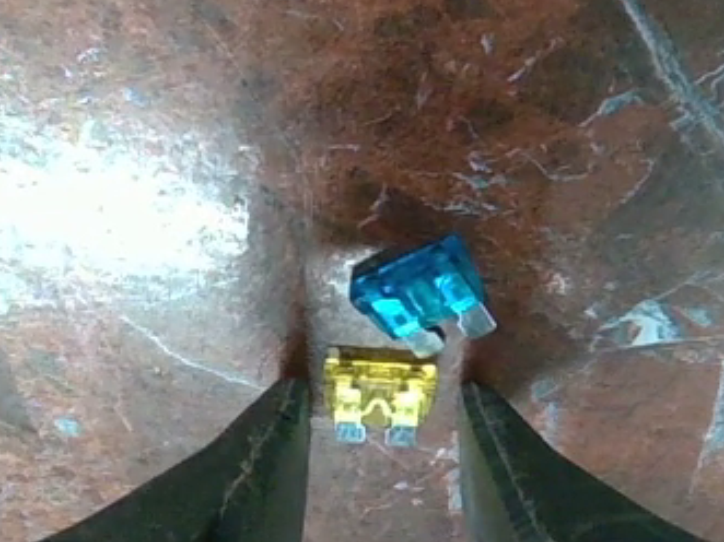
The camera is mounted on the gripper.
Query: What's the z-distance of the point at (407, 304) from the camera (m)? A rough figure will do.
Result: 0.13 m
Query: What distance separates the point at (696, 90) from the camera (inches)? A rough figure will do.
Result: 4 in
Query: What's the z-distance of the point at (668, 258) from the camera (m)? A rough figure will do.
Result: 0.13 m
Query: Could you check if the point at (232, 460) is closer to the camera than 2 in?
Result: no
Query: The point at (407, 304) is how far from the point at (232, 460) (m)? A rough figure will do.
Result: 0.04 m
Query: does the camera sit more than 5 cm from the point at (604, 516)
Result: yes
